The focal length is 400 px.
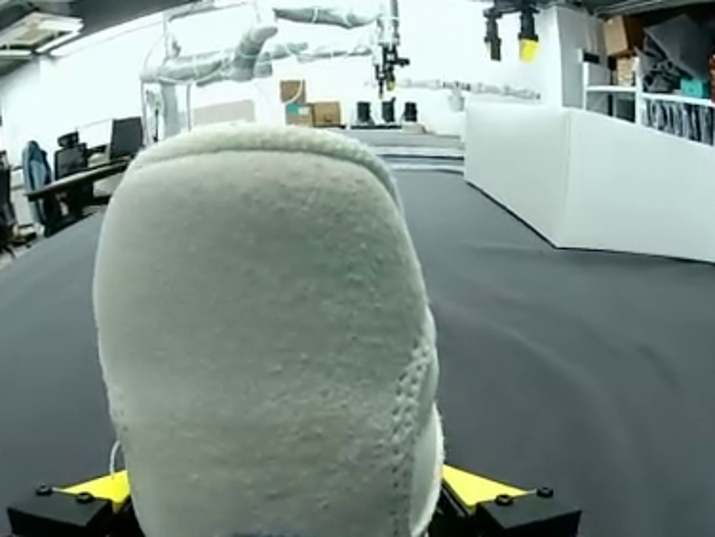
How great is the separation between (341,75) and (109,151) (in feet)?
9.454

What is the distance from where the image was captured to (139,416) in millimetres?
57

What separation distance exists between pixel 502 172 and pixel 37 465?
0.572 metres

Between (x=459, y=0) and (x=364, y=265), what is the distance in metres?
5.125

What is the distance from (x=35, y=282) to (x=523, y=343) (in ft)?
1.461

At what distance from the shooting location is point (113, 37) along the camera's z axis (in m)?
3.881

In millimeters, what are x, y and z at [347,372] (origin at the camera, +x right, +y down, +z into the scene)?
(-1, 16, 60)

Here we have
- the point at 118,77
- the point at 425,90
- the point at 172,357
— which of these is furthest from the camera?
the point at 118,77

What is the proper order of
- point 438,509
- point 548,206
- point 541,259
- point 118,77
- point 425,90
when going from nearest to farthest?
1. point 438,509
2. point 541,259
3. point 548,206
4. point 425,90
5. point 118,77

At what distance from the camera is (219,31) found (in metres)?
1.687

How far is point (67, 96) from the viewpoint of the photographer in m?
4.057

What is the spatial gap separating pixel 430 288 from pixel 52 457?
0.842 ft

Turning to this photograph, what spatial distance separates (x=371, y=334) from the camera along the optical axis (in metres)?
0.062

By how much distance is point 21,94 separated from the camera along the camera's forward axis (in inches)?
153.27

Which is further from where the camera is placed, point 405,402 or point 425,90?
point 425,90

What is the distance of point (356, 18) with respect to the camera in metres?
1.408

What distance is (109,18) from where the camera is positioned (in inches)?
143.41

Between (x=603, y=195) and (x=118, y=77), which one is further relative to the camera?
(x=118, y=77)

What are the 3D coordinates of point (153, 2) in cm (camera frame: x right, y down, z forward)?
(-229.5, -341.5, 366.8)

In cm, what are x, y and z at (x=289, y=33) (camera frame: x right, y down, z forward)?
(-34.9, -145.4, 212.4)

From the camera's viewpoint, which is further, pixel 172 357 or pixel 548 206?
pixel 548 206

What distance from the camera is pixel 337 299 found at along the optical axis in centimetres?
6.1
